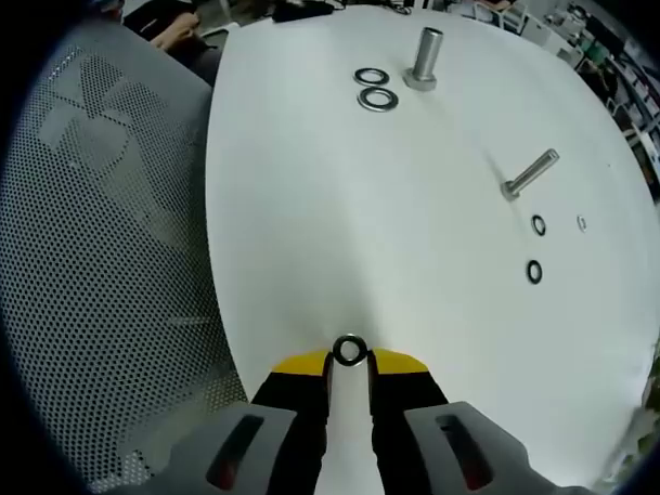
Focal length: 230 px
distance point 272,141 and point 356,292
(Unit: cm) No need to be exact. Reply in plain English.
Between point 272,141 and point 356,292, the distance is 13 cm.

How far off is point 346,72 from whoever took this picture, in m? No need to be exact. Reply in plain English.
Along the camera's viewing axis, point 346,72 is 0.19 m out.

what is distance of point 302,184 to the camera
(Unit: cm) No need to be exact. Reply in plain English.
The distance from the camera to point 302,184 is 15 cm.

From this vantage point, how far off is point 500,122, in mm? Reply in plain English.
The distance between the lens and point 500,122 is 162 mm.

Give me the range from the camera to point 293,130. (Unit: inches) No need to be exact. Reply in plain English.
Looking through the camera, point 293,130 is about 7 in away.

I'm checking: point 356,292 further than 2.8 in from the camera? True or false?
True

